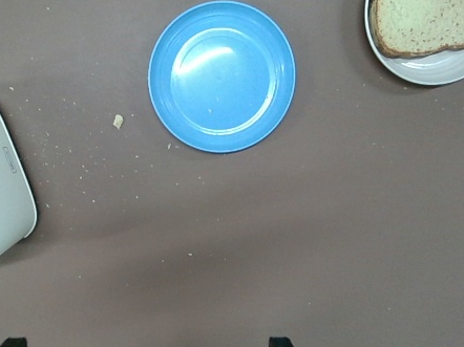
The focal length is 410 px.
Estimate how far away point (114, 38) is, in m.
0.563
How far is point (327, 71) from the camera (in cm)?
57.0
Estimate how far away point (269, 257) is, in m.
0.627
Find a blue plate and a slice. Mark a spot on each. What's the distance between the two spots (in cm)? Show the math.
Blue plate: pixel (222, 67), depth ≈ 56.1 cm
Slice: pixel (425, 6), depth ≈ 53.2 cm
Gap across the image ≈ 27.6 cm
Depth gap = 56.1 - 53.2 = 2.9 cm
Total distance = √(gap across the image² + depth gap²) = √(27.6² + 2.9²) = 27.8 cm
